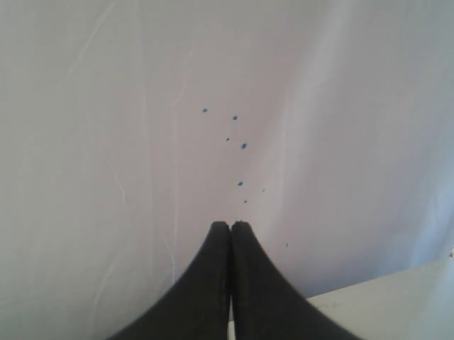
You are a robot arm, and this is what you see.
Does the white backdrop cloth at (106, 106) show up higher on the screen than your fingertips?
Yep.
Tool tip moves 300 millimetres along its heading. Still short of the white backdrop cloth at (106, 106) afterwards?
Yep.
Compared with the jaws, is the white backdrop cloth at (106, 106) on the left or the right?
Left, as far as I can tell.
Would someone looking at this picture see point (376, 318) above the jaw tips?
Nope.
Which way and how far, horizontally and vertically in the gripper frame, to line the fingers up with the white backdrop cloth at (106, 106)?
Move 169 millimetres to the left and 38 millimetres down.
